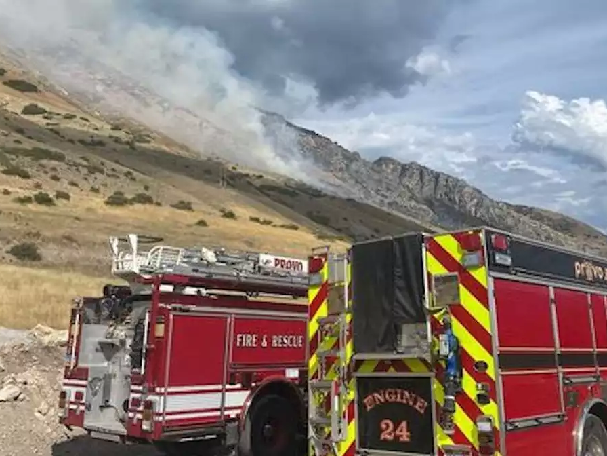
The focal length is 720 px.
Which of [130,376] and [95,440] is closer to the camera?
[130,376]

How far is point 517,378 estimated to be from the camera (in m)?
6.83

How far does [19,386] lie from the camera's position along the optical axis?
13.2 meters

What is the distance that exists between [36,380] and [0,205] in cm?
3211

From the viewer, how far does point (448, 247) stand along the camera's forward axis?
7.19m

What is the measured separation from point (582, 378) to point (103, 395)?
6.23 meters

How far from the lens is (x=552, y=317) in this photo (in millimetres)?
7629

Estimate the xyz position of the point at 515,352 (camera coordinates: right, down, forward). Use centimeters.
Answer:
(205, 120, 691)

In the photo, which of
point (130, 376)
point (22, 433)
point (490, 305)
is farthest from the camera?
point (22, 433)

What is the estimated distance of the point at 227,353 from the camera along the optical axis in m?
10.4

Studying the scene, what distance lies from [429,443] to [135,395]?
4244 mm

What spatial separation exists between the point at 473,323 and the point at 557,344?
4.64ft

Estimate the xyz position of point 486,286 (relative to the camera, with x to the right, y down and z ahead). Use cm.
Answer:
(173, 55, 680)

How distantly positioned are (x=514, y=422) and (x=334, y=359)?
82.8 inches

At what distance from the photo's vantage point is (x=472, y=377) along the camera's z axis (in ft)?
21.9

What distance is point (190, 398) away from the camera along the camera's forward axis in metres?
9.76

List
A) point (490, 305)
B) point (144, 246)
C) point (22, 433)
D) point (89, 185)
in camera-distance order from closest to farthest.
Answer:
point (490, 305), point (22, 433), point (144, 246), point (89, 185)

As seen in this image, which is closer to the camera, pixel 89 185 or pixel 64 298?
pixel 64 298

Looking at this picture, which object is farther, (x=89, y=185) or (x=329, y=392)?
(x=89, y=185)

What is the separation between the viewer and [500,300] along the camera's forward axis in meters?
6.90

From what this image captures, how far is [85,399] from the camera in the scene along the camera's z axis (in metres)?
10.1

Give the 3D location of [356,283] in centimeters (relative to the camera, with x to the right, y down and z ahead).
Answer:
(58, 60, 782)

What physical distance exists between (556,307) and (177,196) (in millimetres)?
59426
